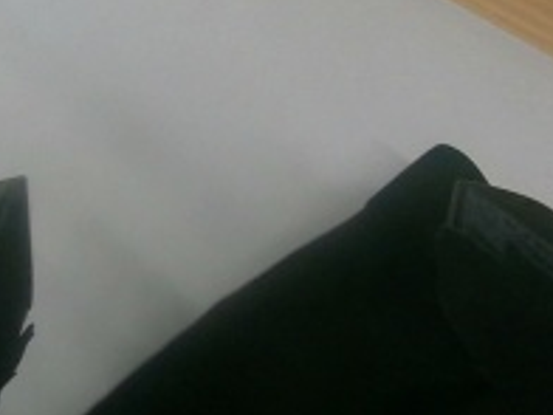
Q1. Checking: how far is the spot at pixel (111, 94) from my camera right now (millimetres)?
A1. 175 mm

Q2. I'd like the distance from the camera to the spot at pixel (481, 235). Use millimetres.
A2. 93 mm

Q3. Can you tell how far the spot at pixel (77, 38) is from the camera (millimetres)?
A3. 184 mm

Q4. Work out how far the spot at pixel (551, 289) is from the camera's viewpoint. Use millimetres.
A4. 80 mm

